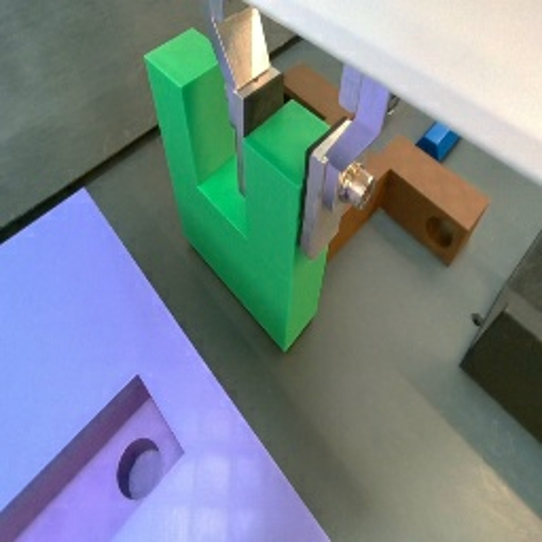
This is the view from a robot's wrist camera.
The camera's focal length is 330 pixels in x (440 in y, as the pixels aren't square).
Prompt: Which is farther out, the spot at pixel x=255, y=426 or the spot at pixel x=151, y=259?
Response: The spot at pixel x=151, y=259

Prompt: Estimate the distance between the camera and the spot at pixel x=181, y=373. (in centimetres) No need to be exact.
Response: Approx. 14 cm

Prompt: what depth is the spot at pixel x=280, y=371 at
(in centimetres) No need to be exact.
Response: Approx. 20 cm

Prompt: the depth at the spot at pixel x=159, y=494? (in centimetres) No need to be exact.
Response: Approx. 12 cm

Prompt: Where along the depth axis is the spot at pixel x=191, y=39, counting from the camera? (in centimetres) No need to be exact.
Response: Approx. 18 cm

Prompt: How much distance separates the camera from the spot at pixel x=447, y=62? (in centimetres) No need to be exact.
Response: Approx. 6 cm

